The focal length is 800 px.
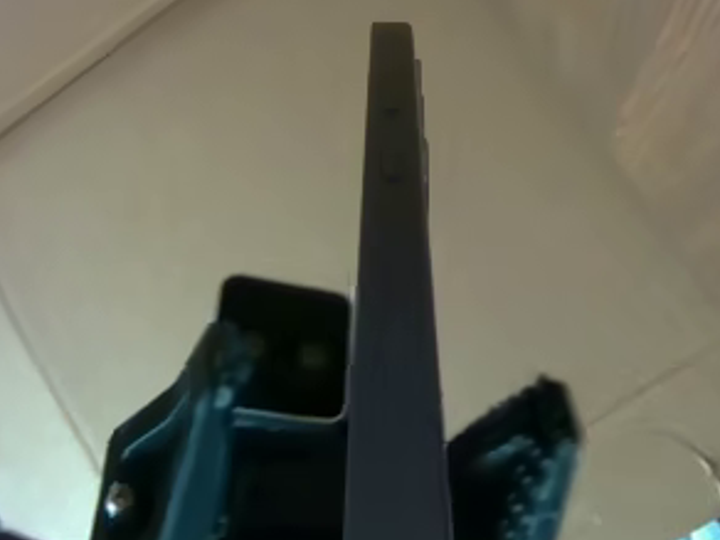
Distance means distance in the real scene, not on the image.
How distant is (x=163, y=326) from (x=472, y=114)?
0.421 meters

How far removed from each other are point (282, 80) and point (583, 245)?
1.246ft

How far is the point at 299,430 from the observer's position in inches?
9.01

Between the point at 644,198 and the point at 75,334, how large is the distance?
2.157 feet

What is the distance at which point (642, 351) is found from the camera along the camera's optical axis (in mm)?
814

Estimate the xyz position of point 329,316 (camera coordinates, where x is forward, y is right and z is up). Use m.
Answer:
(0.246, -0.009, -0.015)

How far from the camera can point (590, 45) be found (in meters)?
0.644

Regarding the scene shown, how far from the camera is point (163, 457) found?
0.563 feet

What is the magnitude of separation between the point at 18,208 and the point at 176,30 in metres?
0.279

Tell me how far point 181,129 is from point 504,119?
365mm

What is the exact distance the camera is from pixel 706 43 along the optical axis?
43.9 cm

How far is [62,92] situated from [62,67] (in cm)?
6.4

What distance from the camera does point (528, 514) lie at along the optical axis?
14.9 centimetres

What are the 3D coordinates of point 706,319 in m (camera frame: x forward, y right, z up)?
(0.801, 0.359, -0.050)

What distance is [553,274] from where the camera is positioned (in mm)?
841

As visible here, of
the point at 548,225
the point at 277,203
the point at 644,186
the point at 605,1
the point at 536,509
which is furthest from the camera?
the point at 277,203

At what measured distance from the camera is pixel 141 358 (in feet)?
3.080

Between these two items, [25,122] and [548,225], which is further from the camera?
[25,122]

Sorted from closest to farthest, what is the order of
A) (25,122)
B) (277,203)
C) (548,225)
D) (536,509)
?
(536,509), (548,225), (277,203), (25,122)

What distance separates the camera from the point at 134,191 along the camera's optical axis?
0.951 meters

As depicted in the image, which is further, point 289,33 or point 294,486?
point 289,33

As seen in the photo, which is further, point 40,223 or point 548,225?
point 40,223

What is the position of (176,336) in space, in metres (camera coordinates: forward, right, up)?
(0.930, -0.208, -0.077)
